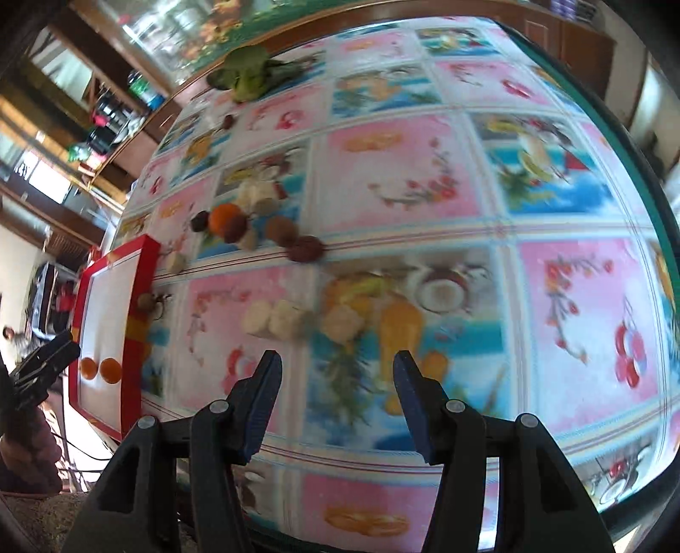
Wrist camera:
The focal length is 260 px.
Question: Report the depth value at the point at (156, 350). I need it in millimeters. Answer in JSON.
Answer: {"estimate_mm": 231}

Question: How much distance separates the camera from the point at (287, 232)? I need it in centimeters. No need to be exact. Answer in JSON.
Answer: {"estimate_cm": 19}

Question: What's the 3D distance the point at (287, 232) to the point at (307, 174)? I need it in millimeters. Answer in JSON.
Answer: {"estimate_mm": 75}

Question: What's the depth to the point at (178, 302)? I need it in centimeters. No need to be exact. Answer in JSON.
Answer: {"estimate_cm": 24}

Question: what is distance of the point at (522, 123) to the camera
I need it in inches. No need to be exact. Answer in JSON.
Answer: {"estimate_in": 7}

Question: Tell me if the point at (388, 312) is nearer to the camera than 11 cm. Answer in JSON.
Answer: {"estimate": false}

